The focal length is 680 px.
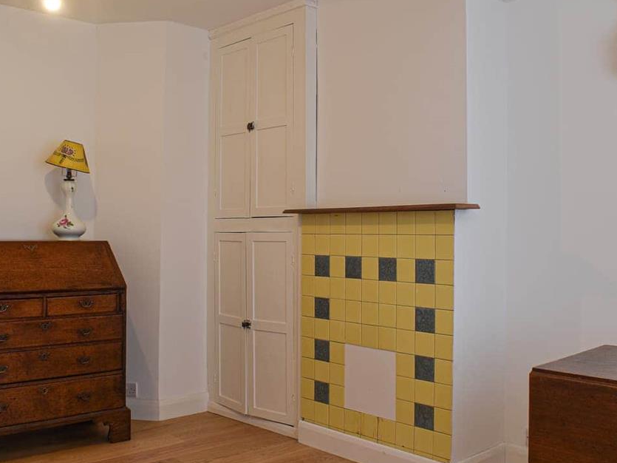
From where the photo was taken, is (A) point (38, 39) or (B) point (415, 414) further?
(A) point (38, 39)

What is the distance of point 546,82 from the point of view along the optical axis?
3071 millimetres

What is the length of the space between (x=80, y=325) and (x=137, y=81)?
1519 millimetres

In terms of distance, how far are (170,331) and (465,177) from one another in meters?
2.03

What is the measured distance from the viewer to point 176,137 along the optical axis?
4.08m

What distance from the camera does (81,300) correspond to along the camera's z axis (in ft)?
11.4

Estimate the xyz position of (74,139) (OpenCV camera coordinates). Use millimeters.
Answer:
(-1419, -557, 4105)

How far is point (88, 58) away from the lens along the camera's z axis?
4.15 m

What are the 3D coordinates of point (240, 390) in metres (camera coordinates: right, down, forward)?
(-0.40, 0.92, 3.94)

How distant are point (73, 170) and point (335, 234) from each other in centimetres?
164

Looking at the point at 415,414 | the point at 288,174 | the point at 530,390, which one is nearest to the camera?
the point at 530,390

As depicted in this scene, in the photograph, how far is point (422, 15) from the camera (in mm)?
3119

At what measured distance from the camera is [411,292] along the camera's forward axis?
306 centimetres

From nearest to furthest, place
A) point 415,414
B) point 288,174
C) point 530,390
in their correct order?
point 530,390
point 415,414
point 288,174

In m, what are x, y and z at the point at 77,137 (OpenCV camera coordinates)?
(-1.41, -0.57, 4.12)

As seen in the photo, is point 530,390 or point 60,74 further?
point 60,74

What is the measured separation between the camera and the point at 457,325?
9.57 feet

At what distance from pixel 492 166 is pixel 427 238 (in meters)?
0.47

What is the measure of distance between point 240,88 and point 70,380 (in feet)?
6.16

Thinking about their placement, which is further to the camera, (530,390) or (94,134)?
(94,134)

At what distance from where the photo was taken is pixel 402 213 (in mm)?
3092

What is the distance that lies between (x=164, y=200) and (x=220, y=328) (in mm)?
841

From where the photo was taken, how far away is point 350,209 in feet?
10.6
